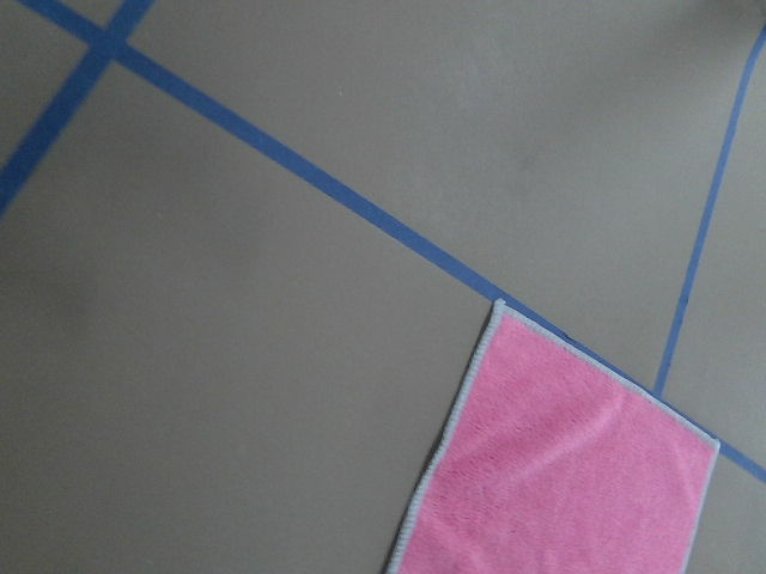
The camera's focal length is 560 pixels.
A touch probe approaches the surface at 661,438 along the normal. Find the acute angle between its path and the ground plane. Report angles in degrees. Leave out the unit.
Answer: 89
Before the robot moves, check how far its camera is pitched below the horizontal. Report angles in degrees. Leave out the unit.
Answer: 62
